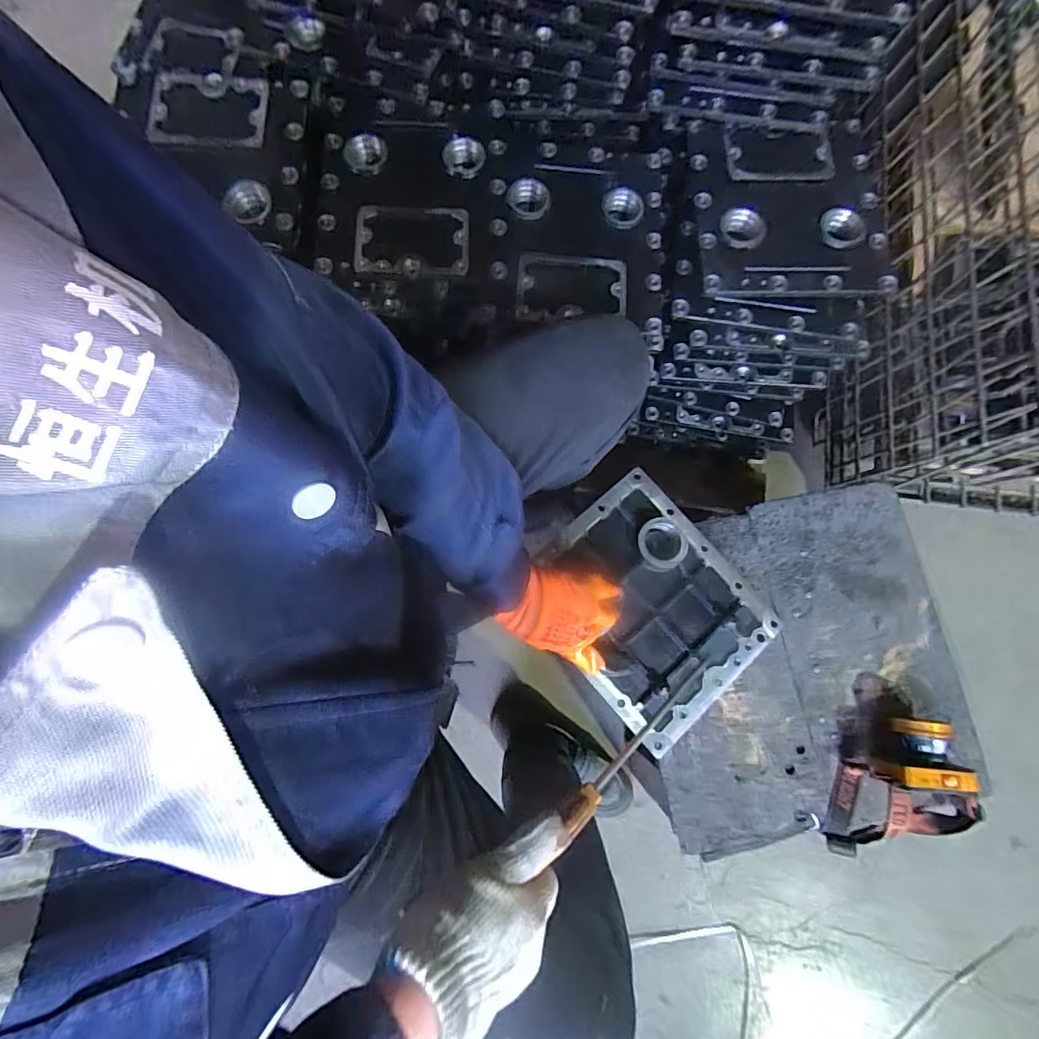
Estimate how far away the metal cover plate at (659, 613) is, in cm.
57.4
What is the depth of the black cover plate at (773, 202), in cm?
58.7
